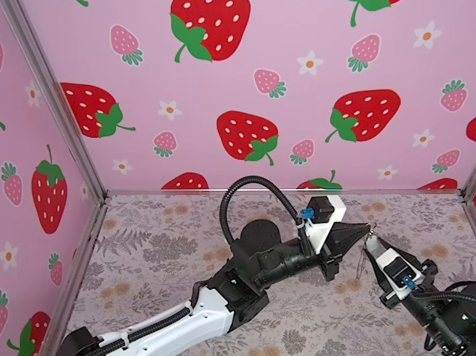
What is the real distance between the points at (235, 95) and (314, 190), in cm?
42.4
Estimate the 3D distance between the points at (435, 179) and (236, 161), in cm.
64.1
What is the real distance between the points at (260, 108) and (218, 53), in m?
0.180
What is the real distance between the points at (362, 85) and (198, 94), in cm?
42.6
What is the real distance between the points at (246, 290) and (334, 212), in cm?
17.6
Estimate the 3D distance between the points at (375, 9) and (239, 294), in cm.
70.9
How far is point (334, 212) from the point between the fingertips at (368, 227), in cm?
12.2
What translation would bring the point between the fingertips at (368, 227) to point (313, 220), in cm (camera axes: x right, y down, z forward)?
-10.3, -1.0, -8.8
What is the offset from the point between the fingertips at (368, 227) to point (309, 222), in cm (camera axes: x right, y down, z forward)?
-10.8, -0.7, -8.4
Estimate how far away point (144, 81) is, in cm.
98.6
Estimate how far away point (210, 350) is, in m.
0.914
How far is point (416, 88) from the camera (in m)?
1.020
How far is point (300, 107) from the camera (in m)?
1.055
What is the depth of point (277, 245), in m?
0.538
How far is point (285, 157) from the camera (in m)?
1.180
